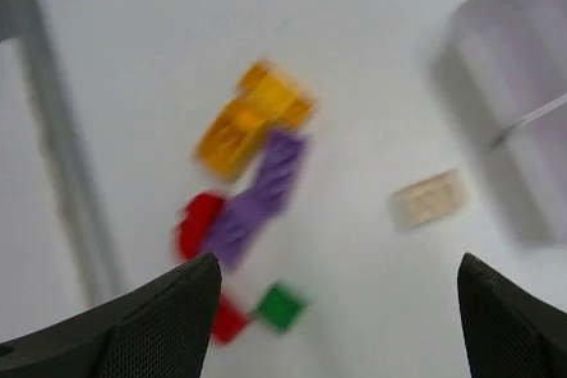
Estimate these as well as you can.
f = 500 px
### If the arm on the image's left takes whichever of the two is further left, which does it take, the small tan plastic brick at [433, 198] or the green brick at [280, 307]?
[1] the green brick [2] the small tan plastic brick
1

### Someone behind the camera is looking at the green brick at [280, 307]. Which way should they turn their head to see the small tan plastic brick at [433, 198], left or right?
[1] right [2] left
1

